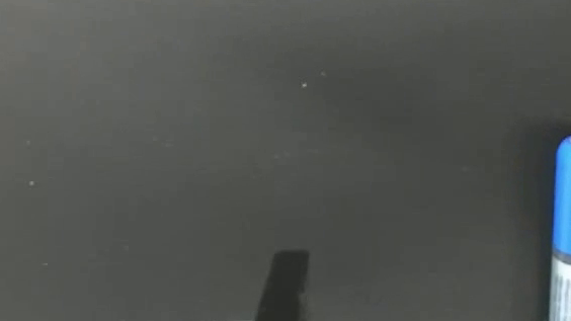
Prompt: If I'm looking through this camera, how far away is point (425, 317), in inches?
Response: 10.6 inches

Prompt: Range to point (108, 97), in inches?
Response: 10.5 inches

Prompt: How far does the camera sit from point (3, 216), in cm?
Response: 29.5 centimetres

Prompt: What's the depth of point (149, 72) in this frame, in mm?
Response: 259 millimetres

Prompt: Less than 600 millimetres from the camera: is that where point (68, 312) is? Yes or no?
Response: Yes

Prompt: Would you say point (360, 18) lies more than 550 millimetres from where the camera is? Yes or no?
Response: No

